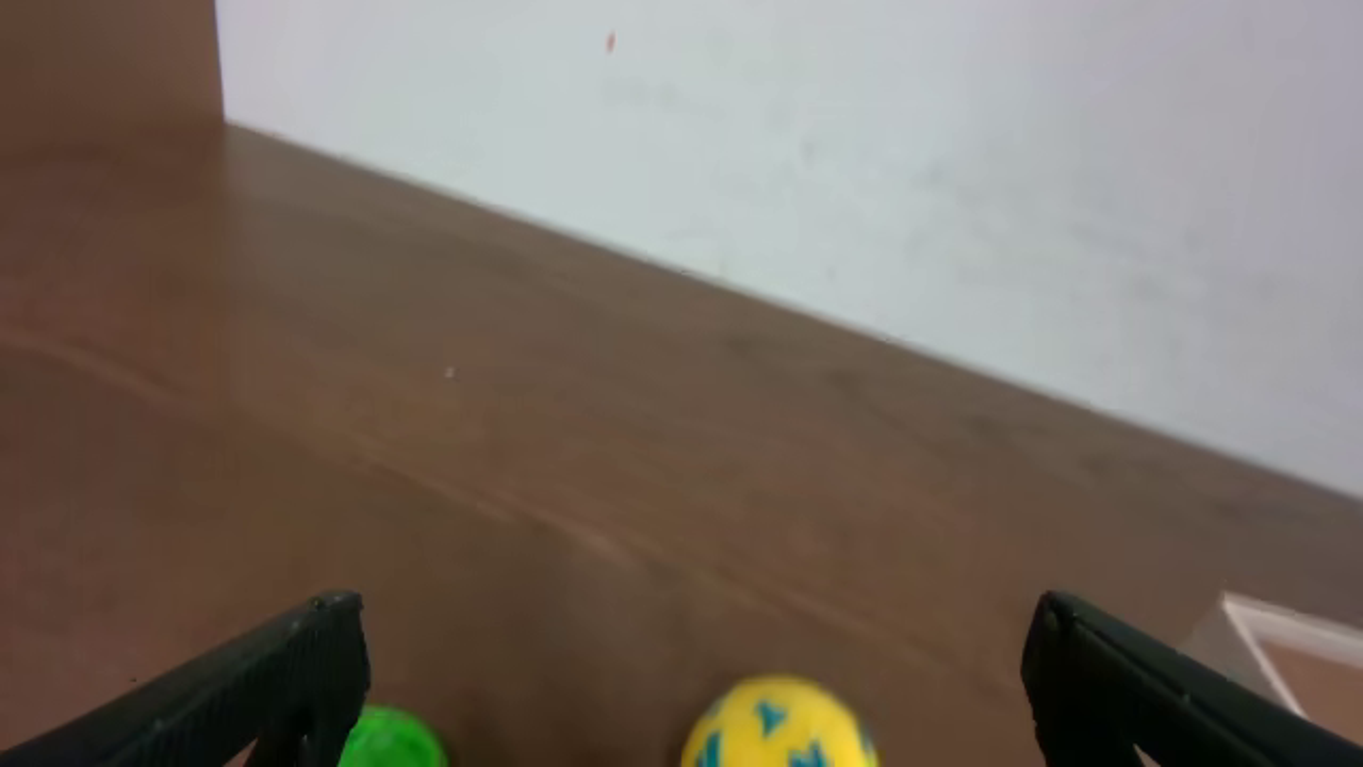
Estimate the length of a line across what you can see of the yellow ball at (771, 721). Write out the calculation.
Real size ≈ 4.8 cm
Opposite edges: (701, 721), (857, 721)
Size in the image = 857 − 701 = 156 px
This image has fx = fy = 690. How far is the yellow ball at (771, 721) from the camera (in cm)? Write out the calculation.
Depth = focal length × real size ÷ size in the image = 690 × 4.8 ÷ 156 = 21.2 cm
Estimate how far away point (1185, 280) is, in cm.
53.9
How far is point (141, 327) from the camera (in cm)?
37.0
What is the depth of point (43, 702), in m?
0.214
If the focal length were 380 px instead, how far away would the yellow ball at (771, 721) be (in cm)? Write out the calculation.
Depth = focal length × real size ÷ size in the image = 380 × 4.8 ÷ 156 = 11.7 cm
